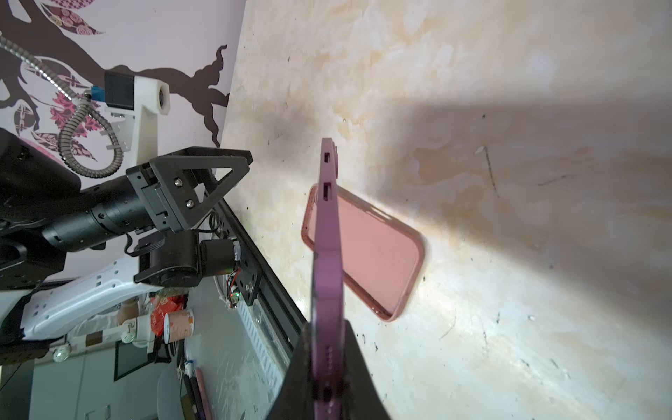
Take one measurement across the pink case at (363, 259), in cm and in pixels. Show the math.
True size ≈ 8.3 cm
Edge pixels: (348, 286), (389, 215)
Apparent size = √((389 − 348)² + (286 − 215)²) = 82 px
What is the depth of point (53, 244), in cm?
23.4
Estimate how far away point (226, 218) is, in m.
0.508
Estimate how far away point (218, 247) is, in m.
0.413
